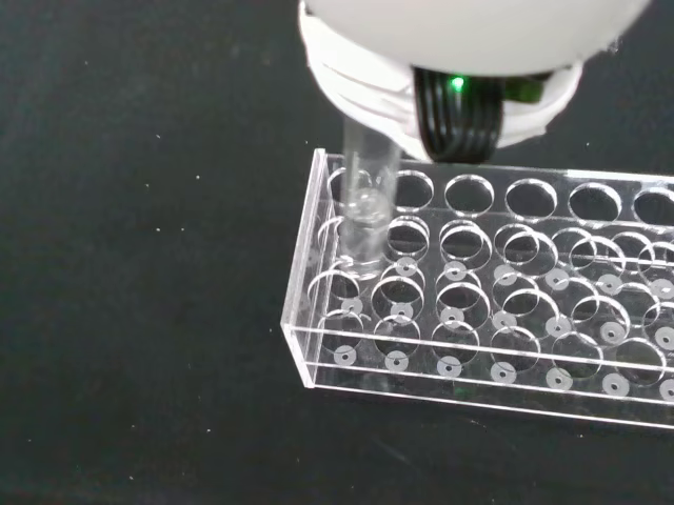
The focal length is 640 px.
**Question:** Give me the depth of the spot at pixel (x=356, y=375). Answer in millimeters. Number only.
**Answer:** 296

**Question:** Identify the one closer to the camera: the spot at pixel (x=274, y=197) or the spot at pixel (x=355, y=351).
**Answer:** spot at pixel (x=355, y=351)

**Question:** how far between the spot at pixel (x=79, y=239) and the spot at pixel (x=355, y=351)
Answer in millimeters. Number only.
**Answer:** 165

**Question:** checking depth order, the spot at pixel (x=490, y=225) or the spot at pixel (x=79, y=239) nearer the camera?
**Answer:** spot at pixel (x=490, y=225)

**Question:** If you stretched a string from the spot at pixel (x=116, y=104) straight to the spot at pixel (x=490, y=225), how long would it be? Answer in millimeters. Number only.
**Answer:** 248

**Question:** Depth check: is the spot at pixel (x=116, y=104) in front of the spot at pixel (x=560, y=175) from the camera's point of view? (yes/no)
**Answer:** no

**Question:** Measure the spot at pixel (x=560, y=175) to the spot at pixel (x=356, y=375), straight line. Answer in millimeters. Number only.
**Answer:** 125

